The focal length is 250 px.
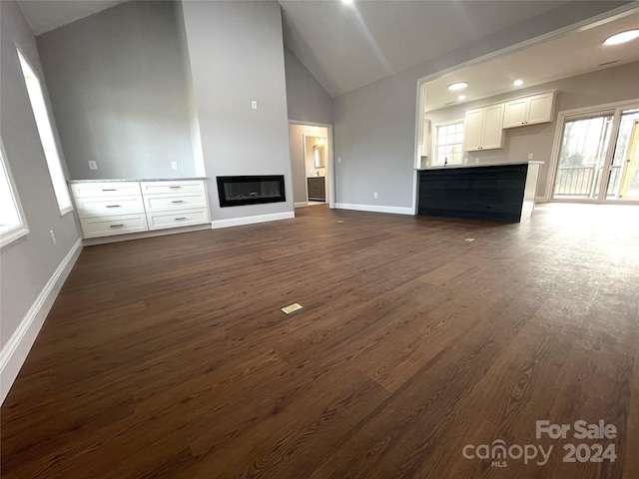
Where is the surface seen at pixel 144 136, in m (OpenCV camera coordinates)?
(-2.75, -1.62, 3.91)

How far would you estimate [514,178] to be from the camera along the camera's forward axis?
11.8ft

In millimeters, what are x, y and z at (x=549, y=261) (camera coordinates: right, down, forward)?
(1904, 186, 2059)

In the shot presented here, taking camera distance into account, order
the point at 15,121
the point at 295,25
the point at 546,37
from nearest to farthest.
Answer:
the point at 15,121 → the point at 546,37 → the point at 295,25

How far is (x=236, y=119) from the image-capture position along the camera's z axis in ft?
13.3

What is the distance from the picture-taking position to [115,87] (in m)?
3.63

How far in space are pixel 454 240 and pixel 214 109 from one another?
12.7 feet

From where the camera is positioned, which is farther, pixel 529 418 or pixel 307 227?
pixel 307 227

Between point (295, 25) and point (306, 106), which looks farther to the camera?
point (306, 106)

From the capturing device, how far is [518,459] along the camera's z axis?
0.65m

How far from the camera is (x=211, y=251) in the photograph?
2758 millimetres

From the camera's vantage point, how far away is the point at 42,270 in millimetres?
1609

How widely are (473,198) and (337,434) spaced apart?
14.2ft

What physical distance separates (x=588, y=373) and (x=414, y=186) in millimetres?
4191

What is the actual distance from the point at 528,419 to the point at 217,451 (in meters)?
0.91

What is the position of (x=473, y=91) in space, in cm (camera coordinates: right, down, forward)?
(374, -359, 603)

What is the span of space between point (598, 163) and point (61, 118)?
10.1 metres

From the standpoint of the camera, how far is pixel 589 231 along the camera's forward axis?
3119 mm

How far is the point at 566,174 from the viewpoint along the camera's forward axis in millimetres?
6023

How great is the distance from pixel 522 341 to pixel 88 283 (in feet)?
9.33

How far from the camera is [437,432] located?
72 cm

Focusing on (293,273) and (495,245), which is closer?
(293,273)

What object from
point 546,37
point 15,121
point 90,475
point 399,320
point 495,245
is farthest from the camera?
point 546,37
